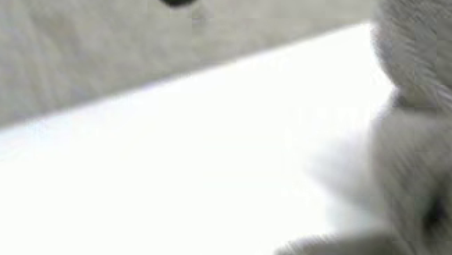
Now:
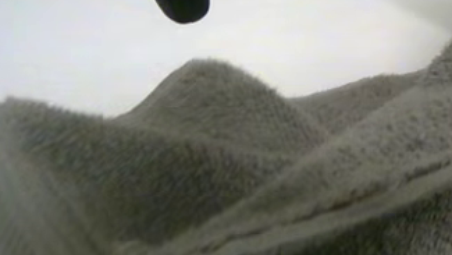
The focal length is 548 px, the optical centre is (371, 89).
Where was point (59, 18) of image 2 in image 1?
out of view
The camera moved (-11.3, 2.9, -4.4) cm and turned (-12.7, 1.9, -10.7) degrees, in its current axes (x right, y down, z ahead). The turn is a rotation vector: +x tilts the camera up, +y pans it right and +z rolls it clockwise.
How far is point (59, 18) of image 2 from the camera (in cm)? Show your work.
Match in image 1: out of view, so can't triangulate
Depth ≈ 41.8 cm
